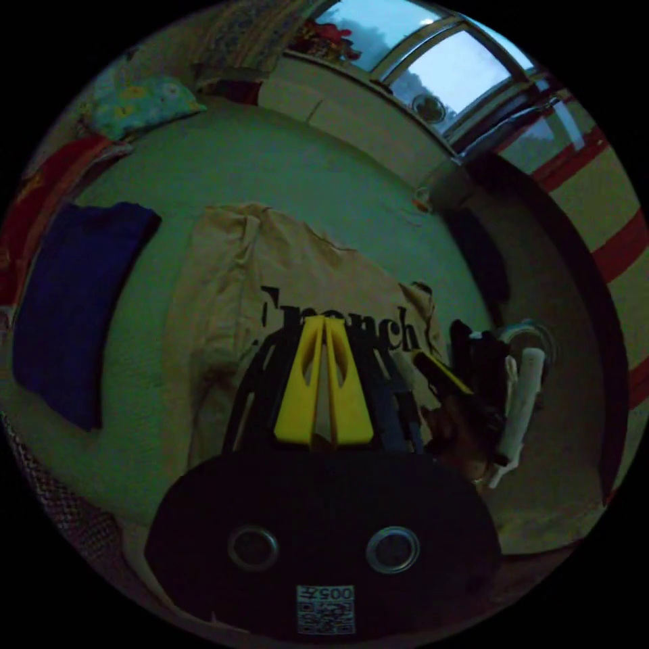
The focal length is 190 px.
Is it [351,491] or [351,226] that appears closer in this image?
[351,491]

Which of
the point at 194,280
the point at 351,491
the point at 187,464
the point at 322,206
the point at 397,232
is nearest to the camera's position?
the point at 351,491

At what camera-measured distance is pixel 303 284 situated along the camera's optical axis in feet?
1.092

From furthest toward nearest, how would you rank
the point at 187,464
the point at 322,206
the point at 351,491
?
the point at 322,206 > the point at 187,464 > the point at 351,491

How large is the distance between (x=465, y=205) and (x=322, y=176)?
1535mm

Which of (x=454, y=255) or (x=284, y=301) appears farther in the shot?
(x=454, y=255)

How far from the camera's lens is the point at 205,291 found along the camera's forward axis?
0.794ft

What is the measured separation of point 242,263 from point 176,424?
25.5 centimetres

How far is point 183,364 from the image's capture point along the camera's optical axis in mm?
196

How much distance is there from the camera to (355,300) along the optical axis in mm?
380

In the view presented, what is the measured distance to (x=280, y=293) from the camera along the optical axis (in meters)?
0.306

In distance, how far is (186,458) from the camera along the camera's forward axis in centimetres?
15.9

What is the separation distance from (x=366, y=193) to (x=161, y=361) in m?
0.839

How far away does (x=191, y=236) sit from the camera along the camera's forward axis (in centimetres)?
25.3

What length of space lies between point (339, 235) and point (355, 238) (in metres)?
0.056

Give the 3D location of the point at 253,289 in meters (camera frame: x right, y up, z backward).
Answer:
(-0.119, 0.067, -0.284)

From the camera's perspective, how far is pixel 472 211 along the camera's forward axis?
115.0 centimetres

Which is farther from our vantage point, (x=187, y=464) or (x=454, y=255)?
(x=454, y=255)

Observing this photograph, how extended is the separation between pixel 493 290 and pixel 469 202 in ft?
2.976

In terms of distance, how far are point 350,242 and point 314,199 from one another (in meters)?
0.166

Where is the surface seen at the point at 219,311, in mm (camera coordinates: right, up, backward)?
(-154, 27, -244)

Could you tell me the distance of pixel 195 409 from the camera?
7.42 inches

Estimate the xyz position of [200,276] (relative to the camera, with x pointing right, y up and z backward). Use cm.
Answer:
(-19.4, 8.3, -24.5)
